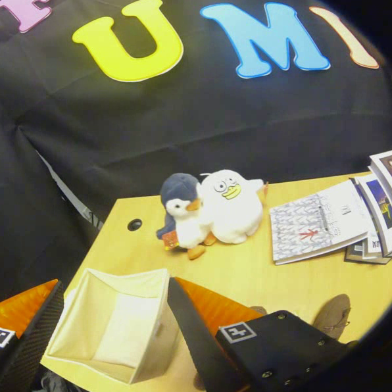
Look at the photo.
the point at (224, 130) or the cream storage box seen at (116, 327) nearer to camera The cream storage box seen at (116, 327) is closer to the camera.
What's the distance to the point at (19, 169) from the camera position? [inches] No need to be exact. Maybe 28 inches.
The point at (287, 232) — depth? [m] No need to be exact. Close to 0.50 meters.
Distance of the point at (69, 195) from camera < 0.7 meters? No.
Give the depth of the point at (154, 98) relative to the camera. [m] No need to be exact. Roughly 0.64 meters.
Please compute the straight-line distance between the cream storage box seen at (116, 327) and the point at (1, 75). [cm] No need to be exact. Approximately 118 centimeters.
